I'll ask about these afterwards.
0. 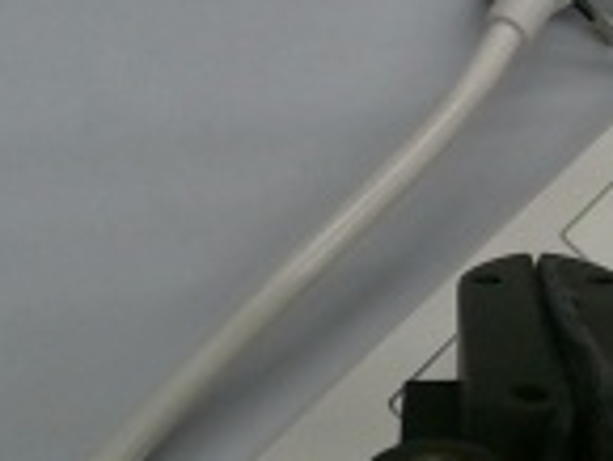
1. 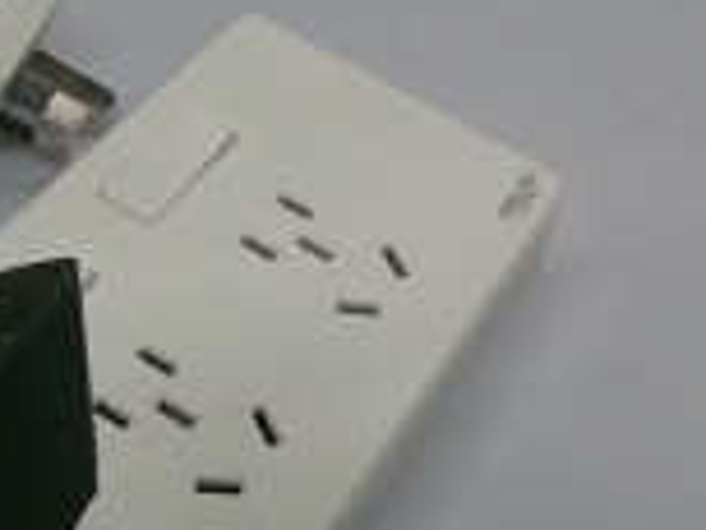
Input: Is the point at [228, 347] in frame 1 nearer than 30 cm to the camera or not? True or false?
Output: true
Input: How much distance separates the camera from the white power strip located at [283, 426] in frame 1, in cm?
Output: Approximately 17.5 cm.
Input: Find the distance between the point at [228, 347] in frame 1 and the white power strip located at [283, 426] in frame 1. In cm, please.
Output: That's roughly 1.9 cm.
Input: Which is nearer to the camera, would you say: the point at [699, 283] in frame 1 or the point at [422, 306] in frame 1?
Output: The point at [422, 306] in frame 1 is nearer the lens.
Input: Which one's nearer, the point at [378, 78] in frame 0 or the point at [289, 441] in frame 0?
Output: The point at [289, 441] in frame 0 is in front.
